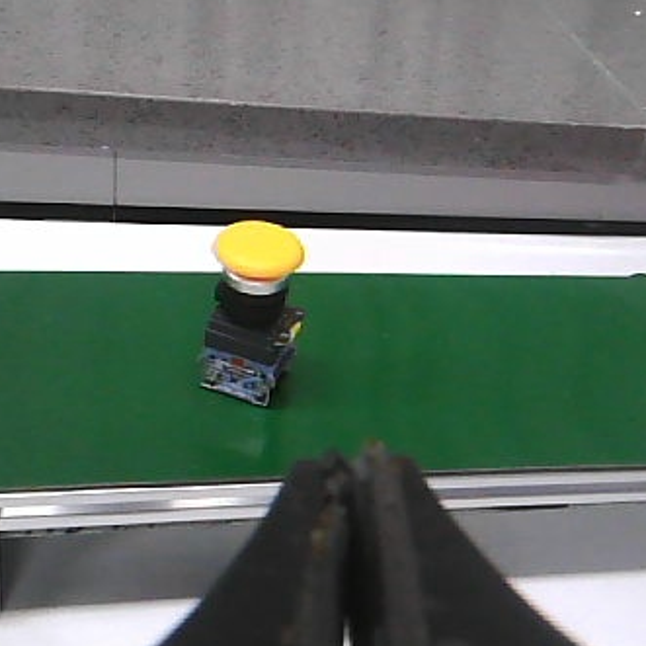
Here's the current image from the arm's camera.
width across the yellow button near x=258, y=250: 3.7 centimetres
